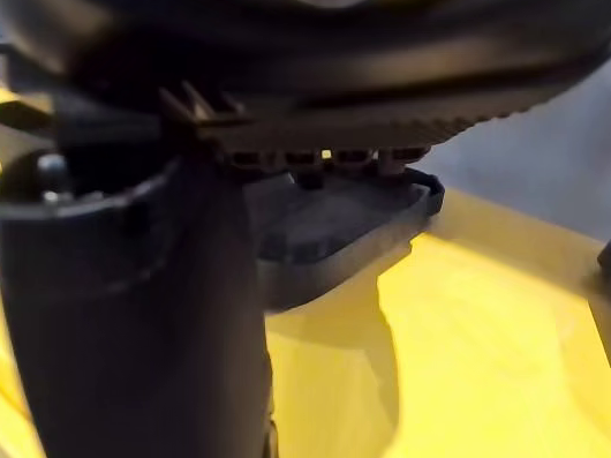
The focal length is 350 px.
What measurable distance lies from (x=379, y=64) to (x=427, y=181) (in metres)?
0.36

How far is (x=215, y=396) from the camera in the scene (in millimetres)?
58

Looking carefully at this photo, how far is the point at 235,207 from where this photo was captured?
6.6 cm

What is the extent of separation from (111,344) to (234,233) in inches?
1.06

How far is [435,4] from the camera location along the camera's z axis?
0.04 metres

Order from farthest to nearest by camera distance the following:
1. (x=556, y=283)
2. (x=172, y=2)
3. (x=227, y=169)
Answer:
(x=556, y=283) → (x=227, y=169) → (x=172, y=2)

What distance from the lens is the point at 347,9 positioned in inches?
1.77

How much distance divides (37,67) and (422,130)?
0.214 ft

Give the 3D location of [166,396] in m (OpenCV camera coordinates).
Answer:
(-0.020, 0.024, 0.051)

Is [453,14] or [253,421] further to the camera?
[253,421]

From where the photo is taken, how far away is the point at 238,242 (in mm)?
66

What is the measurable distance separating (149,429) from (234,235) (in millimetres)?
33

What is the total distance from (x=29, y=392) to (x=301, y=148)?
0.06m

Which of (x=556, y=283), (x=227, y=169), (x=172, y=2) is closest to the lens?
(x=172, y=2)

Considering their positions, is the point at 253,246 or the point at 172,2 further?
the point at 253,246

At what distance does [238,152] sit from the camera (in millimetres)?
67

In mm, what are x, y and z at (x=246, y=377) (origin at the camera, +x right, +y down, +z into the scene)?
(-12, 29, 68)

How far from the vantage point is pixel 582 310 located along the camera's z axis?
277 mm

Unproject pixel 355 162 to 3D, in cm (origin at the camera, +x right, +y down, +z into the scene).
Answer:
(1.7, -2.3, 11.8)

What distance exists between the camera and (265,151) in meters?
0.07

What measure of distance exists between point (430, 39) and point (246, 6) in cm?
2.5

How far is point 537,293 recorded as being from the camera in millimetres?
292

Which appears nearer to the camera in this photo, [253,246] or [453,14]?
[453,14]
